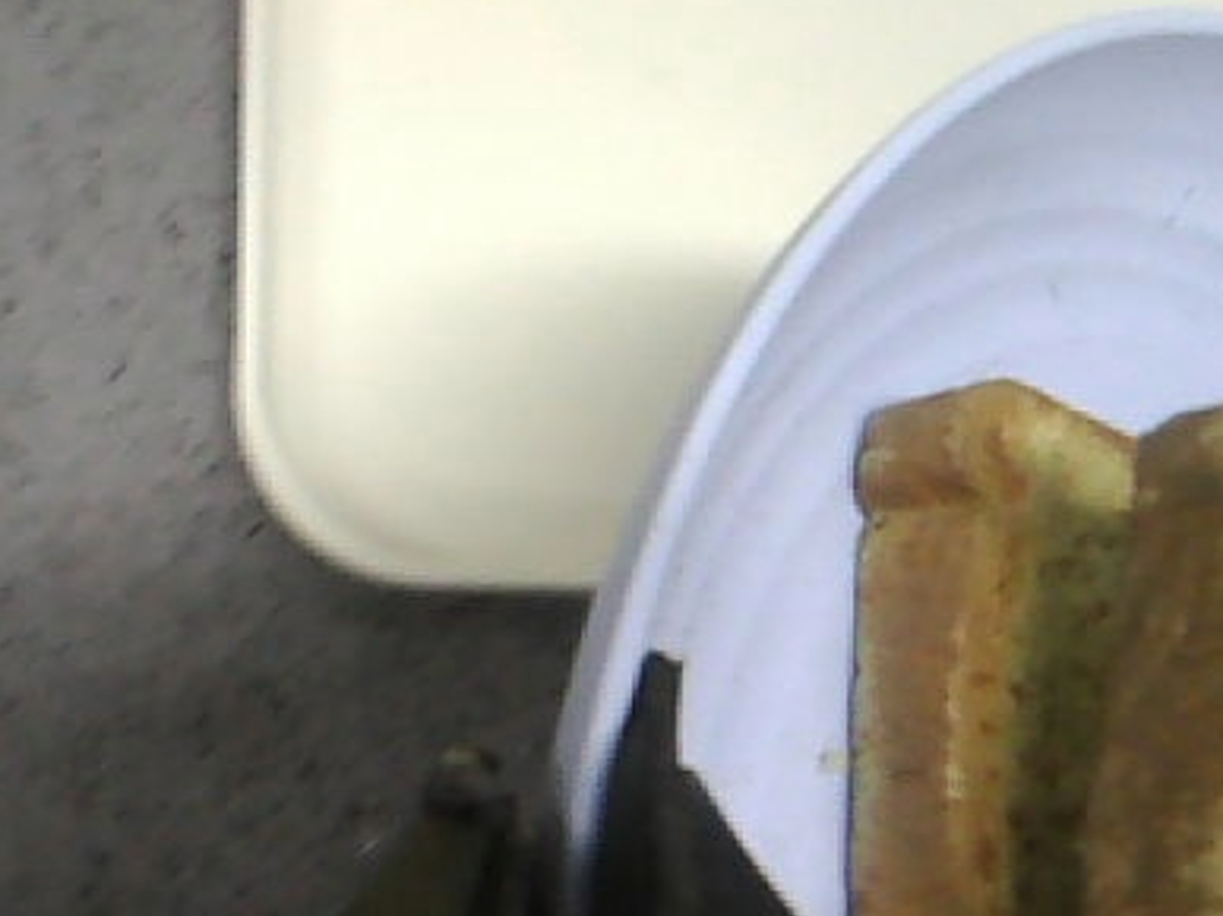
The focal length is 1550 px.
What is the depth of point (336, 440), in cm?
27.2
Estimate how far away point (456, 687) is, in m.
0.270
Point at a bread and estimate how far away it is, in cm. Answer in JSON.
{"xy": [993, 491], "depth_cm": 17.4}
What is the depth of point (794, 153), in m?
0.339
